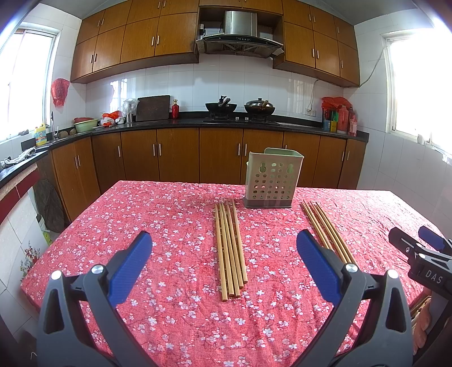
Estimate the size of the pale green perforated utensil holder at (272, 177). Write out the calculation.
Actual span ≈ 15.8 cm
Edge pixels: (270, 208), (276, 148)
Apparent span = sqrt((276 - 270)^2 + (208 - 148)^2) = 60 px
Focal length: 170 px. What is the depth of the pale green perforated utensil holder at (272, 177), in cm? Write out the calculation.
Depth = focal length * actual span / apparent span = 170 * 15.8 / 60 = 44.8 cm
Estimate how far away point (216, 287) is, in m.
0.223
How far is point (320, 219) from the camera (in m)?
0.387
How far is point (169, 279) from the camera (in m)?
0.229
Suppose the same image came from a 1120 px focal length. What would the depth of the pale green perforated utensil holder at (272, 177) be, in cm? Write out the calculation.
Depth = focal length * actual span / apparent span = 1120 * 15.8 / 60 = 294.9 cm
